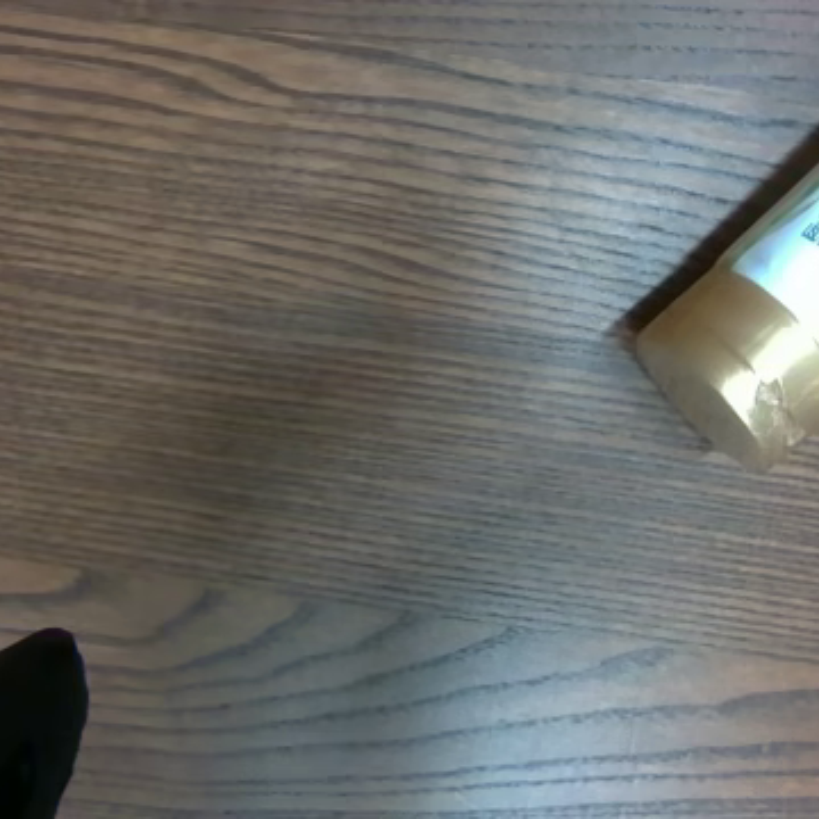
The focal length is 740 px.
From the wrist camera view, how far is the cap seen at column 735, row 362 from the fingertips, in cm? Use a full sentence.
The cap seen at column 735, row 362 sits 11.0 cm from the gripper's fingertips.

